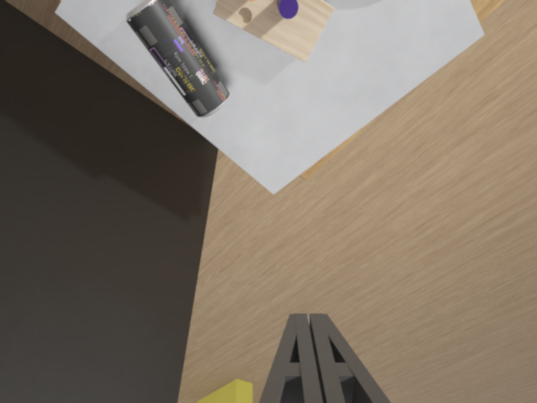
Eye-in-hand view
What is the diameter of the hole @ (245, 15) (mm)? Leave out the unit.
15
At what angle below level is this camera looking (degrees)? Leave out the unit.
51
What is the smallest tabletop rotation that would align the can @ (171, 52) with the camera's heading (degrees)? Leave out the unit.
26
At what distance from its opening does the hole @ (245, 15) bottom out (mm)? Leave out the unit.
7
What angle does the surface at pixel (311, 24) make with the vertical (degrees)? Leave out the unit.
90
